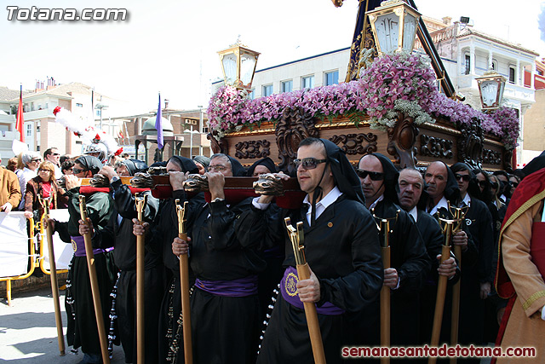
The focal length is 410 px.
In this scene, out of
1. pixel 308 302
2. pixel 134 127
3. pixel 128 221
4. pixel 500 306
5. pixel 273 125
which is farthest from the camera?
pixel 134 127

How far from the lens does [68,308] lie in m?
4.84

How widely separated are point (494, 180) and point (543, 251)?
3.77 metres

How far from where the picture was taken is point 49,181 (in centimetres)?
773

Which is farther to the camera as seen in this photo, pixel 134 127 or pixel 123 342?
pixel 134 127

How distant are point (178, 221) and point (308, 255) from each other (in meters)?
1.62

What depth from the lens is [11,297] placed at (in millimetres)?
7270

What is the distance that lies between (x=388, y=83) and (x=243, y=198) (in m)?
2.53

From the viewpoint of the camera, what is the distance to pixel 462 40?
26.9 metres

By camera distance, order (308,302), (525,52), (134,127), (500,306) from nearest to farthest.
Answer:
(308,302) → (500,306) → (525,52) → (134,127)

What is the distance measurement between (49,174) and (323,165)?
6.68 m

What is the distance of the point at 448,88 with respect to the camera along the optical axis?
24.7 ft

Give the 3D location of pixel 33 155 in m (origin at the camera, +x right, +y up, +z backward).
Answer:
(-5.18, 0.57, -8.94)

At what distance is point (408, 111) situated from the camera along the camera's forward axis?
4781 millimetres

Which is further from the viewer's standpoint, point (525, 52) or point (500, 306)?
point (525, 52)

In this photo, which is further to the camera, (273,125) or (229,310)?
(273,125)

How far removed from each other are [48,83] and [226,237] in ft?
160

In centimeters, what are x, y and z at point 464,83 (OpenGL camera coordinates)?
(1217, 621, -2612)

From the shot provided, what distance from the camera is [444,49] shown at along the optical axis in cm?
2802

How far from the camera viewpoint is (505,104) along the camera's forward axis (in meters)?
9.34

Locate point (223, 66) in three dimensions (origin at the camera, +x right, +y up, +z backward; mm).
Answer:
(-890, 2090, -7492)

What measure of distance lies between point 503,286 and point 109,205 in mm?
3955

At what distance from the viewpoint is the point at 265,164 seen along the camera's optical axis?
185 inches
